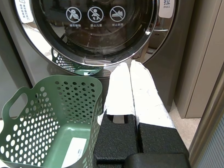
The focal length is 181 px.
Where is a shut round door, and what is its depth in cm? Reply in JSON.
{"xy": [94, 16], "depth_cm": 60.7}
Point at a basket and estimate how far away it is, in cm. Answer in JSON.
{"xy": [48, 123], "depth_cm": 80.5}
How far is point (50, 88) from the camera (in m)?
0.774
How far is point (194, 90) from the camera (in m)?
0.802
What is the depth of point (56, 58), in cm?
70.3
